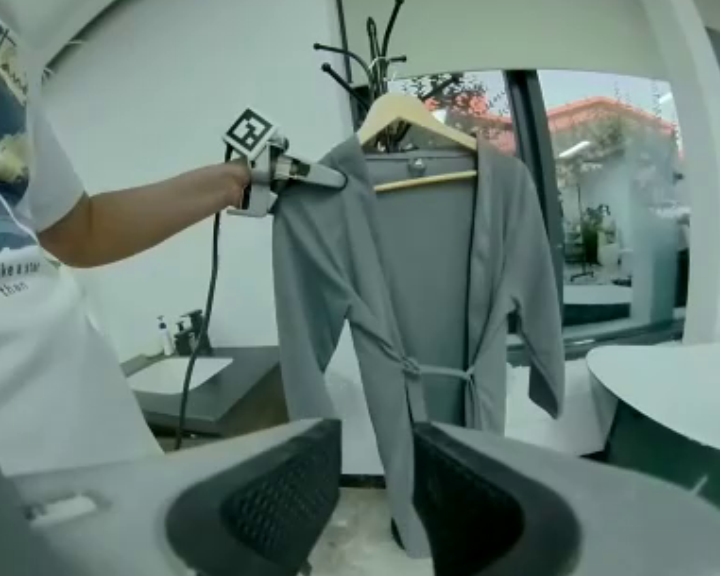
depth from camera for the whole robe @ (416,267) approximately 0.457 metres
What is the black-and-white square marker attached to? The gripper in the person's hand
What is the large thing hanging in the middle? A grey robe
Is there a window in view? Yes, there is a window behind the clothing.
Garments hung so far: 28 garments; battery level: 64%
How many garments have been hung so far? So far, 28 garments have been hung.
